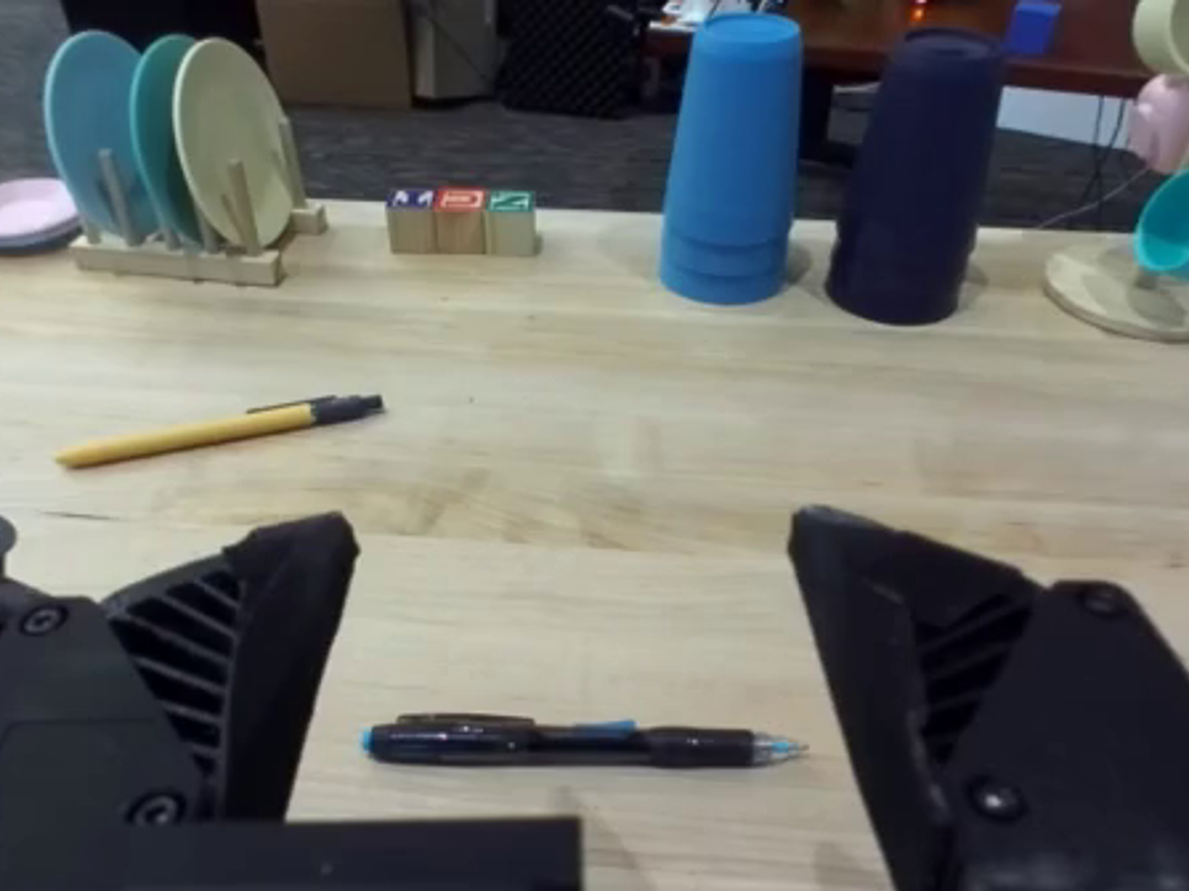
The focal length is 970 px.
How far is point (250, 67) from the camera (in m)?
0.556
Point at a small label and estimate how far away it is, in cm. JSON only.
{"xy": [510, 200], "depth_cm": 58.2}
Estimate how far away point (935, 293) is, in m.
0.524
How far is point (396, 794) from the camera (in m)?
0.313
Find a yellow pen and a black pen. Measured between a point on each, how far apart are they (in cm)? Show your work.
Yellow pen: pixel (317, 412), depth: about 45.6 cm
Black pen: pixel (433, 738), depth: about 31.9 cm
Offset in the image plane: about 13.6 cm
Depth offset = 45.6 - 31.9 = 13.7 cm
Straight-line distance = sqrt(offset in the image plane^2 + depth offset^2) = sqrt(13.6^2 + 13.7^2) = 19.3 cm
